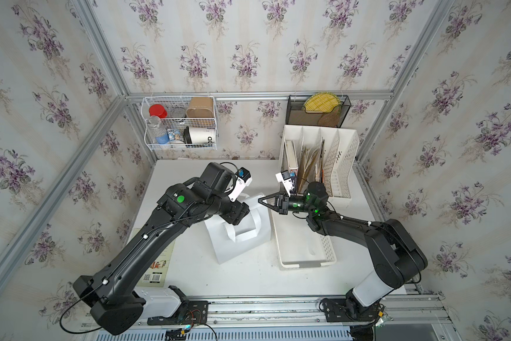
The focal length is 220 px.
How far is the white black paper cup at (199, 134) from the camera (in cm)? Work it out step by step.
Actual size ≈ 13.7 cm
Edge pixels: (183, 134), (215, 134)
Size in pixels = 215 - 183 = 32 px
Depth = focal length · actual size / size in pixels = 220 · 13.7 / 32 = 94.2 cm
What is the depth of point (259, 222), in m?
0.736
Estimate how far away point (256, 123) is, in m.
1.106
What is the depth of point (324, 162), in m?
1.125
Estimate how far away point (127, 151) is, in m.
1.010
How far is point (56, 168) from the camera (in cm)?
64.7
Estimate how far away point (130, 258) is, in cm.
39.3
